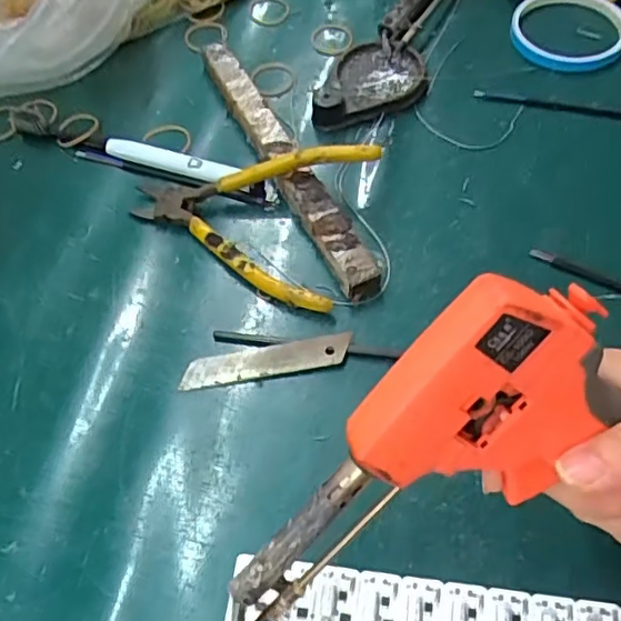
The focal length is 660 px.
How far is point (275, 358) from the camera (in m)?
0.363
